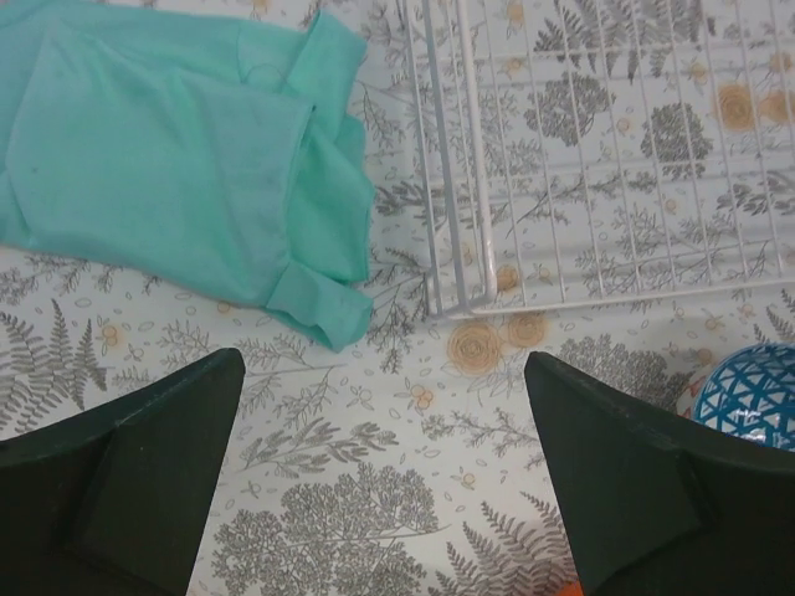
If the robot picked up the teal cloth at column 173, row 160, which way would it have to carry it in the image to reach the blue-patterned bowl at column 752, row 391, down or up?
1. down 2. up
1.
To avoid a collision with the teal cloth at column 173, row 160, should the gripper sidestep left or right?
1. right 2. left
1.
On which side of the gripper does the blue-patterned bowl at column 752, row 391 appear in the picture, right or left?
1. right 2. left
1.
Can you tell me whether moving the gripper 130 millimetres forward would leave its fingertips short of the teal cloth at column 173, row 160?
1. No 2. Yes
2.
